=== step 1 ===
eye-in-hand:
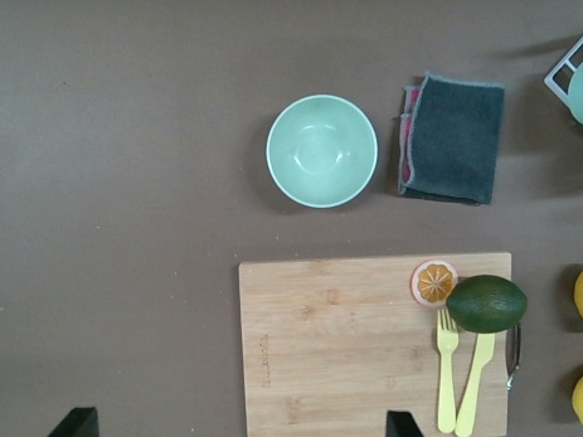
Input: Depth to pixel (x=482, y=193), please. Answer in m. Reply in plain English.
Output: Depth: 0.580 m.
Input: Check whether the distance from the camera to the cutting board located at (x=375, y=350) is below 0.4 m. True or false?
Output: False
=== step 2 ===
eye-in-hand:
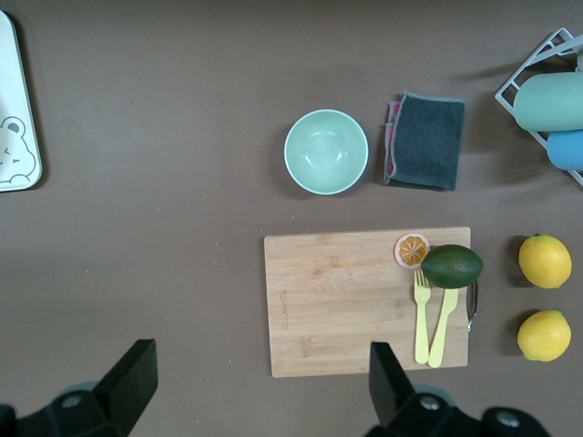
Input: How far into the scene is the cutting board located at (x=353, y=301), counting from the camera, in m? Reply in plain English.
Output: Its depth is about 0.587 m.
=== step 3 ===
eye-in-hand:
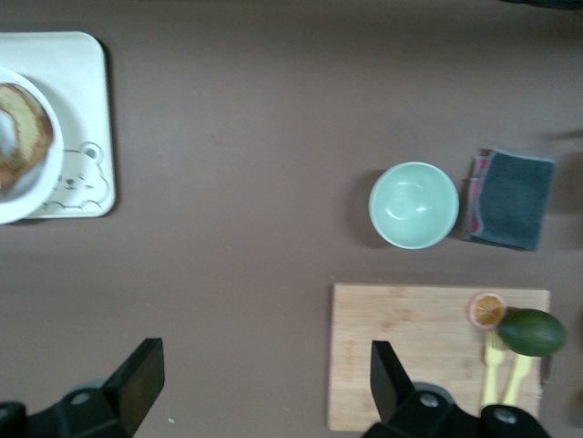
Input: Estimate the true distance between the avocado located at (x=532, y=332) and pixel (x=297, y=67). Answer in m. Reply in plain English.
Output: It comes to 0.504 m.
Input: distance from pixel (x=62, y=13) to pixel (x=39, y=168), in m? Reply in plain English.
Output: It comes to 0.230 m.
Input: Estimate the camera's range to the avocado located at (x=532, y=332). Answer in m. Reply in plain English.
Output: About 0.485 m from the camera.
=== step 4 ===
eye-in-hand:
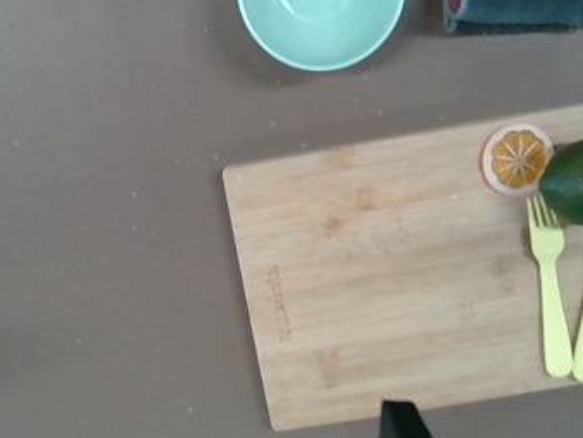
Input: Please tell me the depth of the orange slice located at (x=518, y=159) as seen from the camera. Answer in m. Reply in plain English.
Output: It's roughly 0.543 m from the lens.
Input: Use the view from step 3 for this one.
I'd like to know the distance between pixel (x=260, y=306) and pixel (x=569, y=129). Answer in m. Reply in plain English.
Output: Estimated: 0.543 m.
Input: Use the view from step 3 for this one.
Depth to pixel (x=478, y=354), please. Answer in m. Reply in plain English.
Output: The depth is 0.546 m.
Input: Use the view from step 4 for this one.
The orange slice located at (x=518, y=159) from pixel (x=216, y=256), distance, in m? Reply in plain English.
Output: ~0.258 m
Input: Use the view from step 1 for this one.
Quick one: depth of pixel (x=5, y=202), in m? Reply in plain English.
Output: 0.569 m from the camera.
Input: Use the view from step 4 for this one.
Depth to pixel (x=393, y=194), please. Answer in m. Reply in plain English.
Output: Its depth is about 0.550 m.
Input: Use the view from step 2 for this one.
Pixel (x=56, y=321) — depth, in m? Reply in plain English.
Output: Roughly 0.596 m.
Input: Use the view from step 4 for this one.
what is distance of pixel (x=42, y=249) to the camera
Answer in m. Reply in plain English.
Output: The camera is 0.563 m from pixel (x=42, y=249).
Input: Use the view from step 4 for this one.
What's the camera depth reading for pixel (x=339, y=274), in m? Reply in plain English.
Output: I'd estimate 0.566 m.
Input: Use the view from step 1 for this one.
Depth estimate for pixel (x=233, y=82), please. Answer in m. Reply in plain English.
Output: The camera is 0.575 m from pixel (x=233, y=82).
